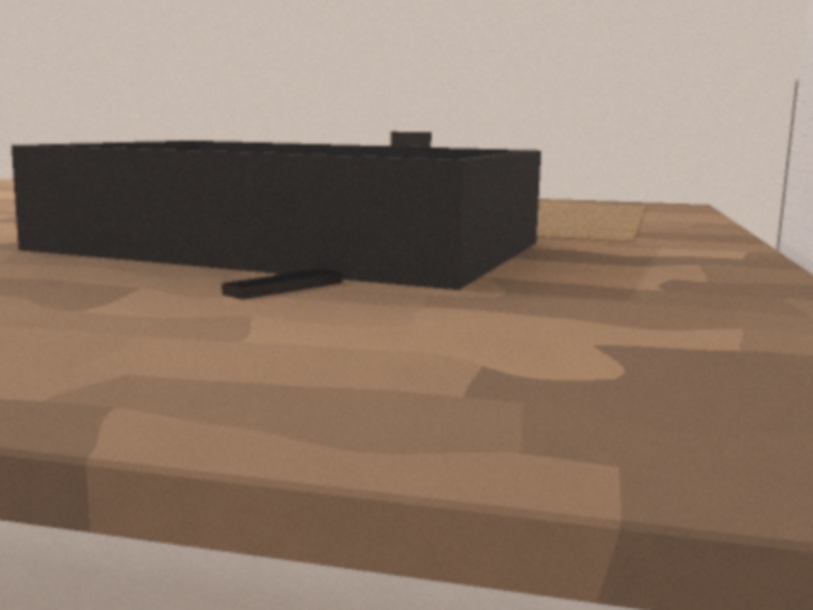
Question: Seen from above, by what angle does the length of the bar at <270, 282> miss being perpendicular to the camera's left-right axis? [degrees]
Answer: 42

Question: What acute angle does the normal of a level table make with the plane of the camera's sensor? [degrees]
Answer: 12

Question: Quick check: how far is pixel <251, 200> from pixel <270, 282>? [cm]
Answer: 10

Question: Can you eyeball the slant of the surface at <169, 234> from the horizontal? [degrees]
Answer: 90

